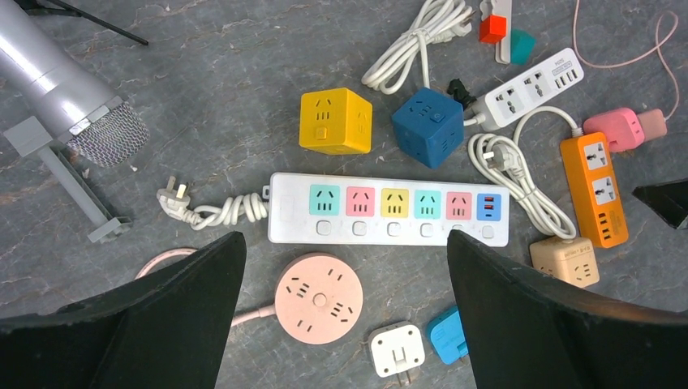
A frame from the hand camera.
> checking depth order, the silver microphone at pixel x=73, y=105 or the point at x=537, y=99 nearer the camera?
The silver microphone at pixel x=73, y=105
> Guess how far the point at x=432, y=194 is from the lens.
42.6 cm
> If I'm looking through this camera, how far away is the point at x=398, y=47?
42.3 cm
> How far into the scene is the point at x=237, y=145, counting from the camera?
40.9 cm
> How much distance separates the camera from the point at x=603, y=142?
48.2 cm
